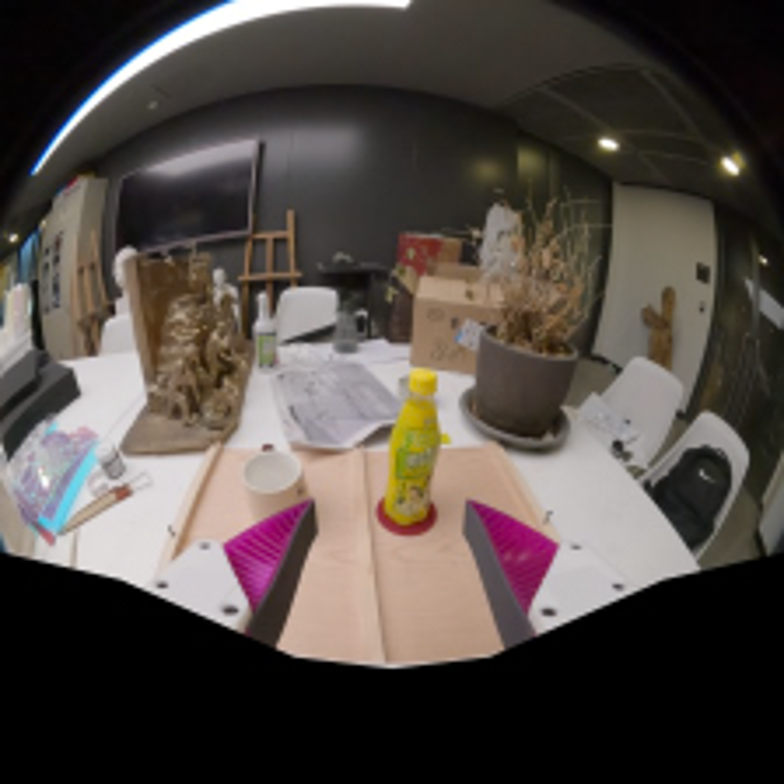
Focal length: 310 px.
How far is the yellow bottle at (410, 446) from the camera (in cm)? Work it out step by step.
Real span ~ 5.0 cm
Edge pixels: (394, 444), (435, 451)
Span in pixels = sqrt((435 - 394)**2 + (451 - 444)**2) = 42 px
Distance from the camera = focal length * real span / span in pixels = 310 * 5.0 / 42 = 36.9 cm
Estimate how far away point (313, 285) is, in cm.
236.3
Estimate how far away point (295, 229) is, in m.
2.128
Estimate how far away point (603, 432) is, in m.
1.116
